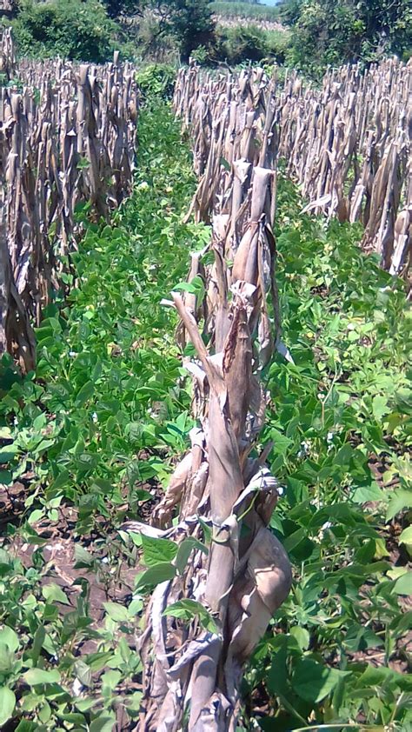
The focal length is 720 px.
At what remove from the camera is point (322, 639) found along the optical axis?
1.87 m

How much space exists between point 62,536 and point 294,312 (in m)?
1.75

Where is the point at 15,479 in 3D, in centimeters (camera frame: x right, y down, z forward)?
(-73, 43, 277)

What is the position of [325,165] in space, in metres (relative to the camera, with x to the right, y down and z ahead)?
(1.13, -1.90, 6.88)

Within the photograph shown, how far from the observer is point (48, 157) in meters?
4.46

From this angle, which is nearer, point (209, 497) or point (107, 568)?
point (209, 497)

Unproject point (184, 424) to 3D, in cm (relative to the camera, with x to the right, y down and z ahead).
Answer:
(-7, 20, 246)

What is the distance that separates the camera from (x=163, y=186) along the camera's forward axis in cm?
789

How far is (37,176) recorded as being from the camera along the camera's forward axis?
413 cm

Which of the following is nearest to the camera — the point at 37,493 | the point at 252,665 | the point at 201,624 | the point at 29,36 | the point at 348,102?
the point at 201,624

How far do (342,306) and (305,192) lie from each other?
3925 millimetres

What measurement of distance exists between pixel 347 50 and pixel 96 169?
24167mm

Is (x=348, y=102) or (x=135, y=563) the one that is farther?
(x=348, y=102)

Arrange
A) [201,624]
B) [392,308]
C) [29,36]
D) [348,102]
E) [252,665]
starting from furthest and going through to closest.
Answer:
[29,36] → [348,102] → [392,308] → [252,665] → [201,624]

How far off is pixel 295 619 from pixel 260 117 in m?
4.57

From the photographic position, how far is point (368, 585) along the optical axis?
2193mm

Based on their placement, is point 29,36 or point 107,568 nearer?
point 107,568

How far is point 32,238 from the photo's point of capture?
3.78 meters

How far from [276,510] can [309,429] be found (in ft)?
1.57

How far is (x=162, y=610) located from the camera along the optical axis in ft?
4.53

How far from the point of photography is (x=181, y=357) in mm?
3461

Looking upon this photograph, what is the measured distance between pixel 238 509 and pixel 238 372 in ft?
0.84

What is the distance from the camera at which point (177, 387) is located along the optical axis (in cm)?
293
